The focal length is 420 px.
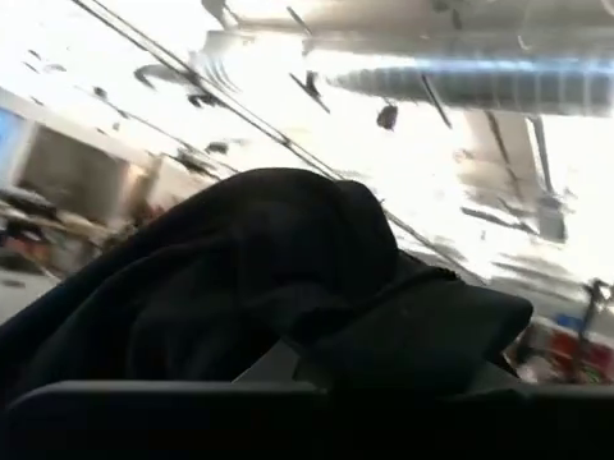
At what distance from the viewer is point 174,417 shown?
3.5 cm

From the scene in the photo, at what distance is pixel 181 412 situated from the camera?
0.035 metres

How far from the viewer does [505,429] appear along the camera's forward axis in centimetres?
3.7

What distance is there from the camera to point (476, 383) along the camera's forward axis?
0.058 m

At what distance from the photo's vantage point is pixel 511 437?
3.6 cm

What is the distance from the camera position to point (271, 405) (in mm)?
34

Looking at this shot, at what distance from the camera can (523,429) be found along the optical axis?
3.5 centimetres

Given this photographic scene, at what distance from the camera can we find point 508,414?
0.037m

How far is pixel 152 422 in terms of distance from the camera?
3.5 cm

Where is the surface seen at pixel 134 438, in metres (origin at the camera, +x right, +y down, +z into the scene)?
(-0.015, 0.018, 0.035)
